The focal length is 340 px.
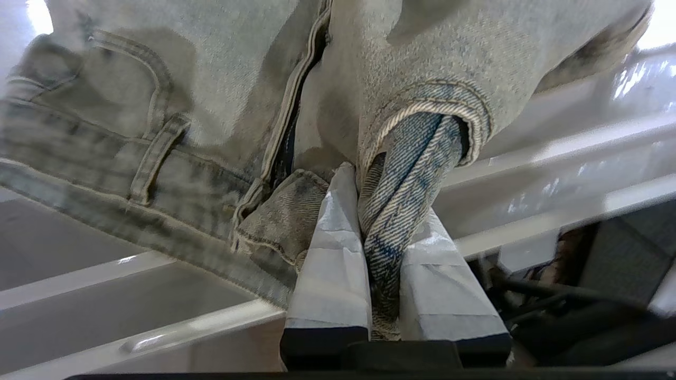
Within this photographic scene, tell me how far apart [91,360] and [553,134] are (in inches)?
14.18

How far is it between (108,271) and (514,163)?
0.306 metres

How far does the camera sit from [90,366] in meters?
0.195

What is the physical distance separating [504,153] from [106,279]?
0.309 meters

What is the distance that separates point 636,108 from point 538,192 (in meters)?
0.149

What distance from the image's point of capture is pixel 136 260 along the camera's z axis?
236mm

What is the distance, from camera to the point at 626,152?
0.866ft

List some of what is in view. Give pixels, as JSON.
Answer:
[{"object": "garment", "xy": [212, 105]}]

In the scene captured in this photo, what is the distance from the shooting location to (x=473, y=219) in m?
0.235

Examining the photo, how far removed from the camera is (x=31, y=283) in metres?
0.230

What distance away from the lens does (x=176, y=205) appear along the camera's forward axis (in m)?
0.207

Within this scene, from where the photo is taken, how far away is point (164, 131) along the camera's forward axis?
20.3 centimetres

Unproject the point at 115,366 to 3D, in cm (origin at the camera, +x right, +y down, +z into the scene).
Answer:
(-12.8, 9.7, 19.5)

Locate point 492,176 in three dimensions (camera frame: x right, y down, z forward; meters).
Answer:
(0.116, -0.015, 0.260)

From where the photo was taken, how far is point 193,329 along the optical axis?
202 millimetres
